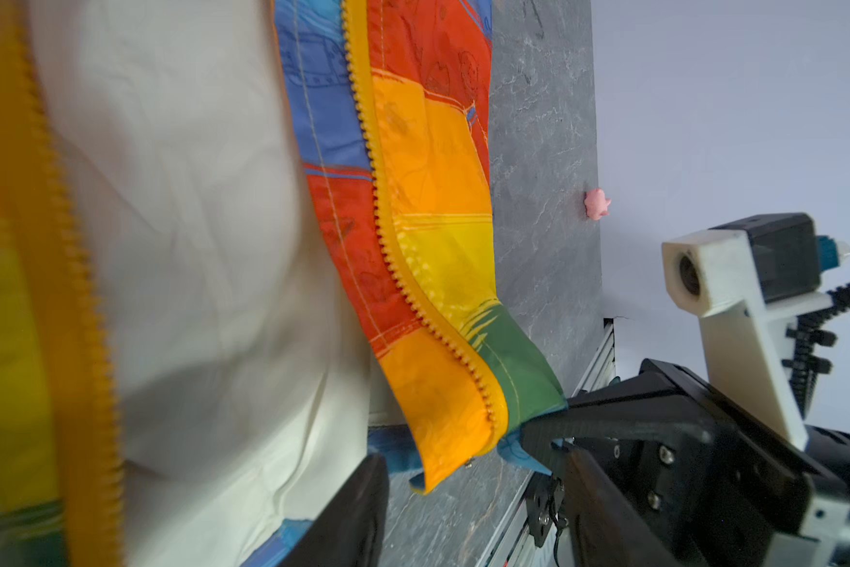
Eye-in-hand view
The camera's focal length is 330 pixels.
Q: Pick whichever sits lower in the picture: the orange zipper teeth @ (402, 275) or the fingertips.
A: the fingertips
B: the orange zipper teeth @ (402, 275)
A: A
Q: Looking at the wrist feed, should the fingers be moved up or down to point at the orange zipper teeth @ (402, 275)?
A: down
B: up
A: B
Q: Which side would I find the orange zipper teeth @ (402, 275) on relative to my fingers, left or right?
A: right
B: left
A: B
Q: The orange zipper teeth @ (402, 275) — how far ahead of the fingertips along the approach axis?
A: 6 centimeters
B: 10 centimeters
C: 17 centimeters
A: A
